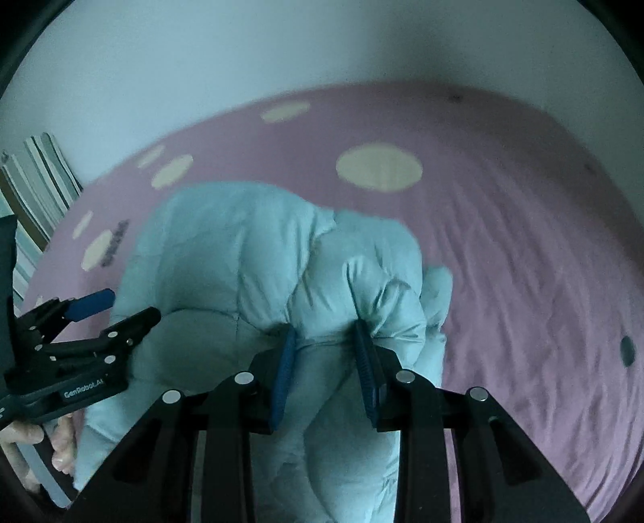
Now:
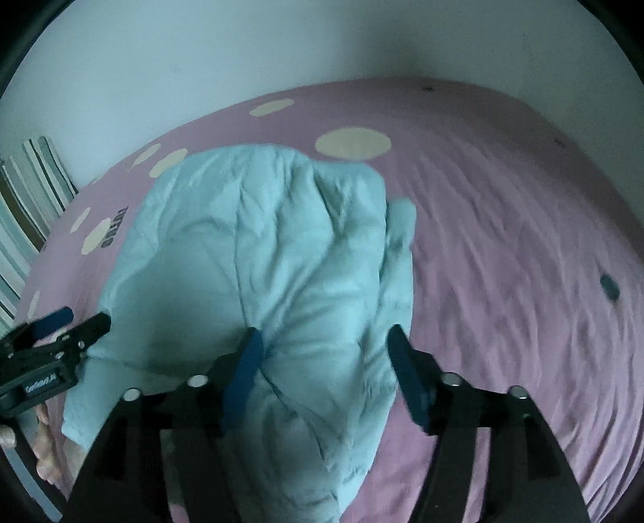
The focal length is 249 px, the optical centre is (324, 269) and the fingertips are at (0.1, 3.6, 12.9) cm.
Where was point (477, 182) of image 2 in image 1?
[513, 227]
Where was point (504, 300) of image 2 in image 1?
[530, 379]
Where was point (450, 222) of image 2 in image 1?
[486, 284]
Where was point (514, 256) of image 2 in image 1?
[546, 326]
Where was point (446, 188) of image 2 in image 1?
[483, 235]
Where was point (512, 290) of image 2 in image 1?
[538, 367]
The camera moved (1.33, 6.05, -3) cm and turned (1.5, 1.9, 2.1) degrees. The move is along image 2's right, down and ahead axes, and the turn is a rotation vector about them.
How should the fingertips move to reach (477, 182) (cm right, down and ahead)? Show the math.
In image 1: (513, 227)
Lens distortion: too large to triangulate
Depth ≈ 25.2 cm
Right of the camera ≈ 19.0 cm
Down from the camera ≈ -10.8 cm
Offset = (right, down, depth) - fingertips = (19.0, -10.8, 25.2) - (0.1, 3.6, 12.9) = (18.9, -14.4, 12.3) cm
Between the fingers? no
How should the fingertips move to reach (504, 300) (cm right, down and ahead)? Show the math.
In image 1: (530, 379)
Lens distortion: too large to triangulate
Depth ≈ 16.8 cm
Right of the camera ≈ 15.3 cm
Down from the camera ≈ 2.6 cm
Offset = (right, down, depth) - fingertips = (15.3, 2.6, 16.8) - (0.1, 3.6, 12.9) = (15.2, -1.0, 3.9) cm
Between the fingers? no
